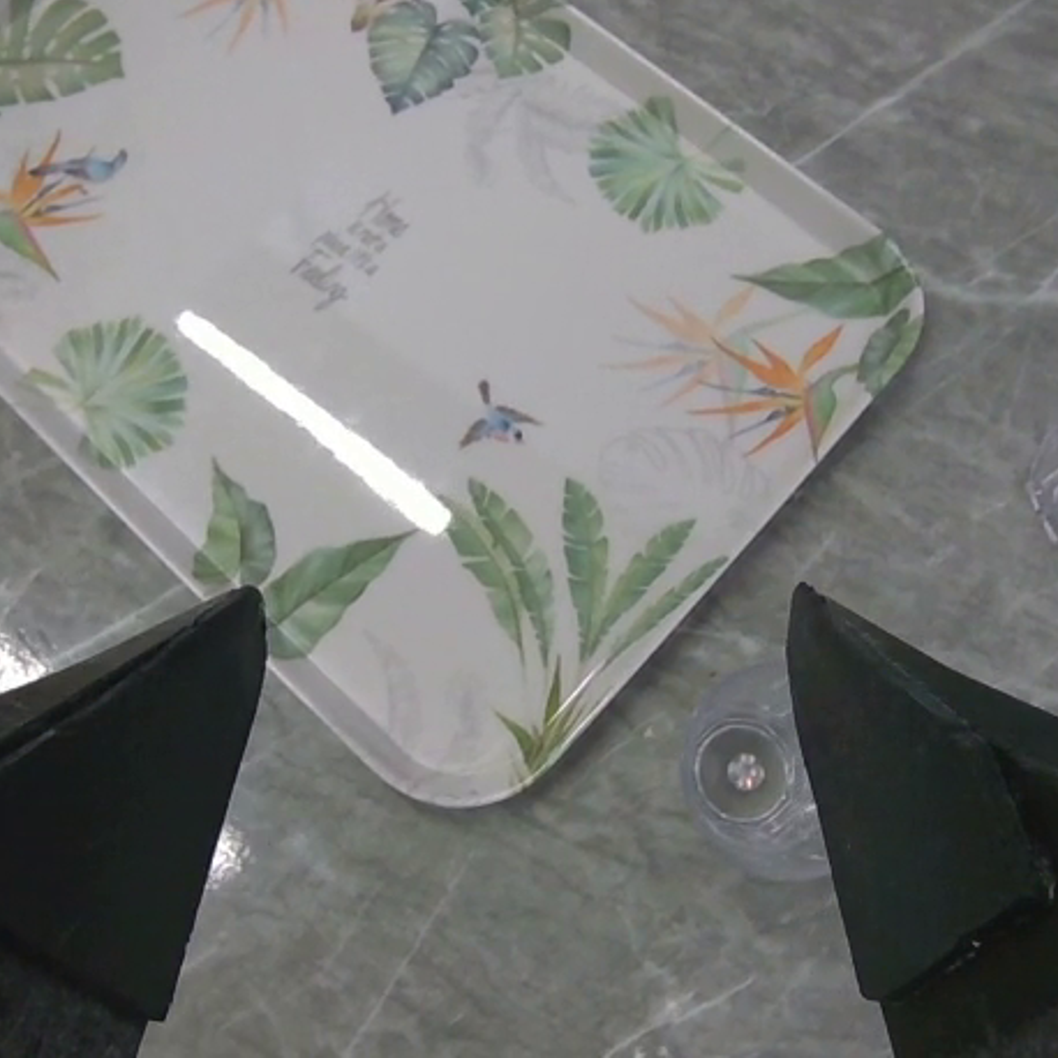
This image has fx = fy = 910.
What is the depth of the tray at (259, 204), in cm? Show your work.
True size ≈ 31.1 cm
Edges: (116, 509), (566, 5)
Size in pixels = sqrt((566 - 116)^2 + (509 - 5)^2) = 676 px
Distance = focal length * true size / size in pixels = 910 * 31.1 / 676 = 41.9 cm
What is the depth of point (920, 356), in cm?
39.7
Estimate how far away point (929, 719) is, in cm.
9.1
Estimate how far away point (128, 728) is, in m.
0.102
